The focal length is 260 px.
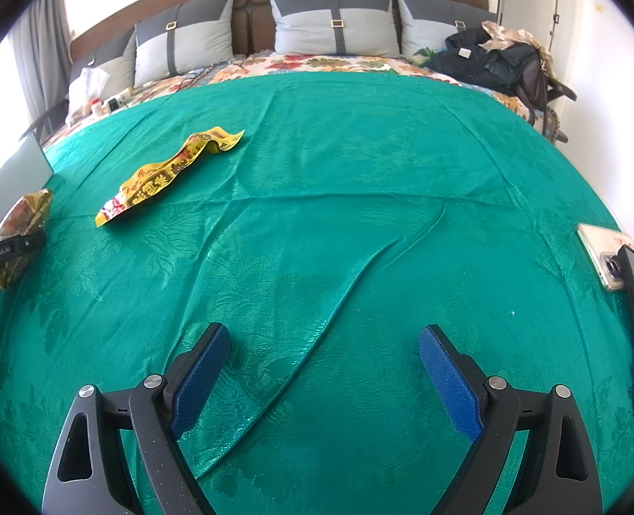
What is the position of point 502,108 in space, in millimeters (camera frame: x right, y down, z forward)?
(347, -280, 338)

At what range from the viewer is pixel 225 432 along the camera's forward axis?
3.50 inches

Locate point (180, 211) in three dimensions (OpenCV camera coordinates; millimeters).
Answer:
(-101, -34, 173)

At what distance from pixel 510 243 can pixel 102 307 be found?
27.8 centimetres

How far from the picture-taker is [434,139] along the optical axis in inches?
8.96

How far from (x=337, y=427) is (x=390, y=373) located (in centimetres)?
3.3

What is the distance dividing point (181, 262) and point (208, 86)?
0.435 metres

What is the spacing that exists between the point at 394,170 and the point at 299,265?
0.113 meters

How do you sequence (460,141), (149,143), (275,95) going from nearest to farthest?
(460,141) → (149,143) → (275,95)

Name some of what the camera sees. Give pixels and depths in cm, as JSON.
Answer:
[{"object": "bed", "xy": [324, 154], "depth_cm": 20.7}]

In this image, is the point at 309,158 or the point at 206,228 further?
the point at 309,158

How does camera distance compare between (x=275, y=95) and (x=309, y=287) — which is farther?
(x=275, y=95)

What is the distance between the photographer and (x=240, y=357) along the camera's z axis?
0.111 meters

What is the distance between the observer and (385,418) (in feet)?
0.302

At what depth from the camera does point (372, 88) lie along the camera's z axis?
332mm

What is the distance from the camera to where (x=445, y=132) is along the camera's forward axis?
240mm

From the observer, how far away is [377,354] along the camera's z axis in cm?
11.0

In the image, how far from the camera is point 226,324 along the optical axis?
12.1cm
